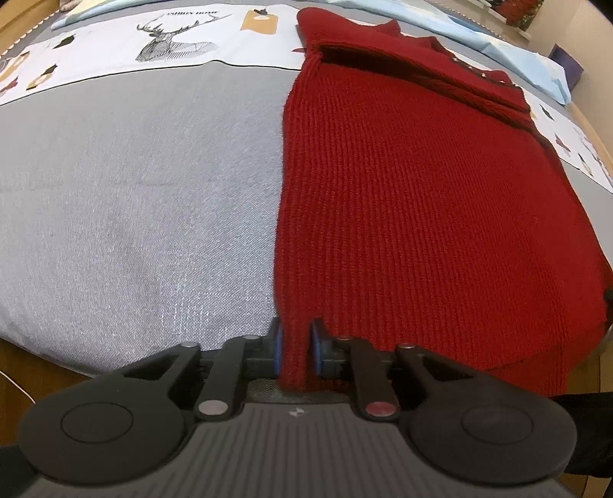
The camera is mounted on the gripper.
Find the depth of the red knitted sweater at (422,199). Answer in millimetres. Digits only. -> 215
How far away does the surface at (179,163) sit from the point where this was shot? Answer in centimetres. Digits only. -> 21.4
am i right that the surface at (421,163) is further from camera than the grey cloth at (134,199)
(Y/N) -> Y
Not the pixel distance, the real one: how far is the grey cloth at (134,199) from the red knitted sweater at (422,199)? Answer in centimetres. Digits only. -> 22.8
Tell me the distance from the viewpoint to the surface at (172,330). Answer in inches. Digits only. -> 6.3
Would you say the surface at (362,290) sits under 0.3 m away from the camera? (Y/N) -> Y
